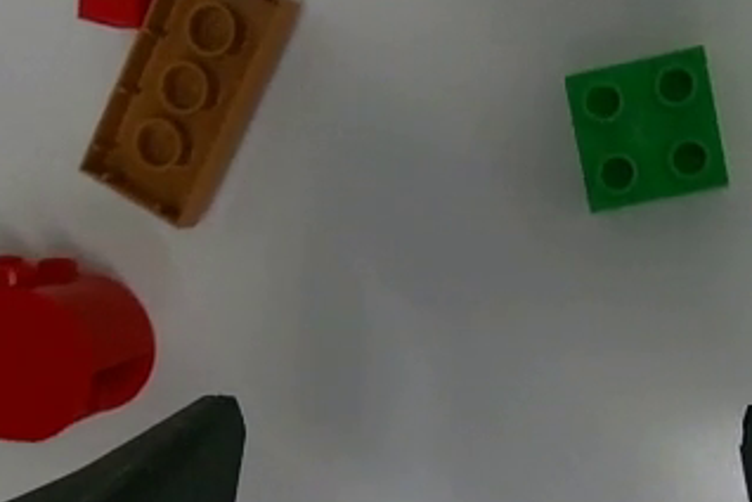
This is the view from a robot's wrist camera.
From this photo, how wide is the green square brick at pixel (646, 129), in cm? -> Roughly 3.1 centimeters.
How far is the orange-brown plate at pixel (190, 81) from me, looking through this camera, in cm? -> Somewhere near 23.6 centimeters.
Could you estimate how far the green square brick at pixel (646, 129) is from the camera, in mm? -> Maybe 207 millimeters.
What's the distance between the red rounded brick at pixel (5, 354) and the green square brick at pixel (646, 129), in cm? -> Roughly 16.2 centimeters.
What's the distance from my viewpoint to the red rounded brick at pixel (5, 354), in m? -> About 0.224 meters from the camera.
